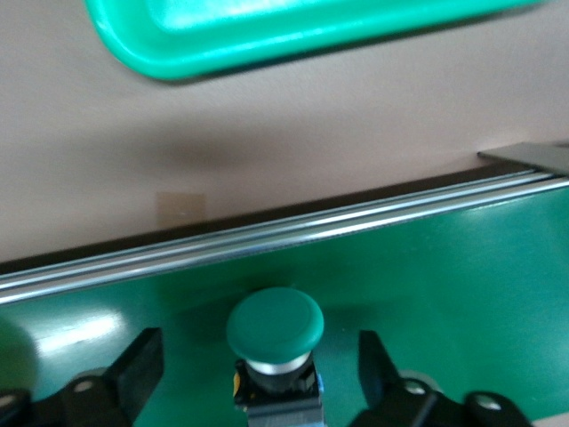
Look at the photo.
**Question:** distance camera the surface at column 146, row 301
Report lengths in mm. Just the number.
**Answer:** 148

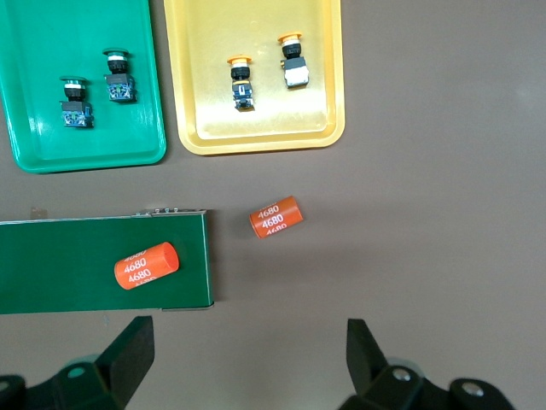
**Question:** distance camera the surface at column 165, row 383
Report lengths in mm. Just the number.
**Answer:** 627

